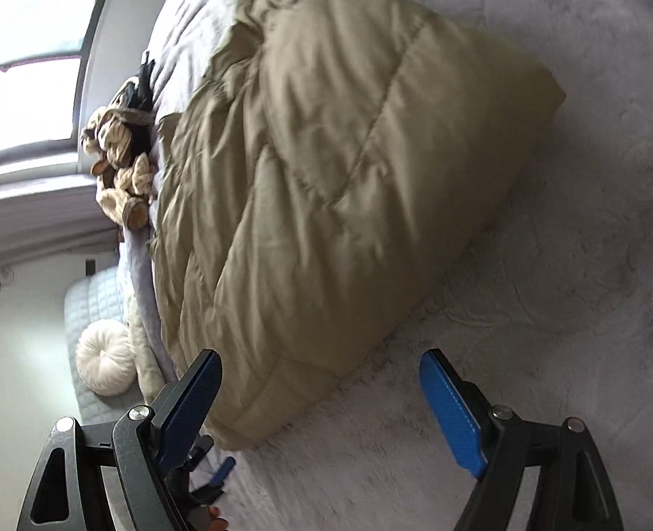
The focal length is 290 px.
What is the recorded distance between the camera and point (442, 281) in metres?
0.147

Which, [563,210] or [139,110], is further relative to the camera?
[139,110]

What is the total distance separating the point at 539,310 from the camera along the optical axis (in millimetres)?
108

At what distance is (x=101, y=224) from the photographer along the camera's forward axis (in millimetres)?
1684

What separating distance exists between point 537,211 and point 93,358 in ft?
5.269

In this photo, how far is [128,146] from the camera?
63.6cm

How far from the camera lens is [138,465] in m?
0.045

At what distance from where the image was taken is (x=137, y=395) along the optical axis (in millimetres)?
1088

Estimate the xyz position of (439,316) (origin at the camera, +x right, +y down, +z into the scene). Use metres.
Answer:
(0.061, 0.027, 0.150)

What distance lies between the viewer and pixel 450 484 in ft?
0.472

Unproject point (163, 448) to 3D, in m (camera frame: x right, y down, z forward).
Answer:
(-0.044, 0.049, 0.060)

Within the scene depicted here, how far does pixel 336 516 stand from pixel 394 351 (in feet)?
0.791

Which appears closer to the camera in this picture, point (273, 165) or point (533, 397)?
point (533, 397)

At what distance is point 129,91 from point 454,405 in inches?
41.40

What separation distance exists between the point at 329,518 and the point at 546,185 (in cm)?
38.1

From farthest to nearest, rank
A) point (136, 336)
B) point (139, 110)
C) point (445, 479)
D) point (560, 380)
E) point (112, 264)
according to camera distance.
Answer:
point (112, 264)
point (136, 336)
point (139, 110)
point (445, 479)
point (560, 380)

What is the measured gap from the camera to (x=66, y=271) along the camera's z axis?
1.517 meters

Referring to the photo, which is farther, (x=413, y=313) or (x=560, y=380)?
(x=413, y=313)

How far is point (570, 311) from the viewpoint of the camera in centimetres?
9.5

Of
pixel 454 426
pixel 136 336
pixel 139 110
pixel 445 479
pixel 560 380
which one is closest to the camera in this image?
pixel 454 426

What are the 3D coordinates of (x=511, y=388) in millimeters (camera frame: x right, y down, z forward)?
(94, 61, 118)

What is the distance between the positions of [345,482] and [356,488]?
14mm

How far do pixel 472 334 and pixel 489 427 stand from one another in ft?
0.255
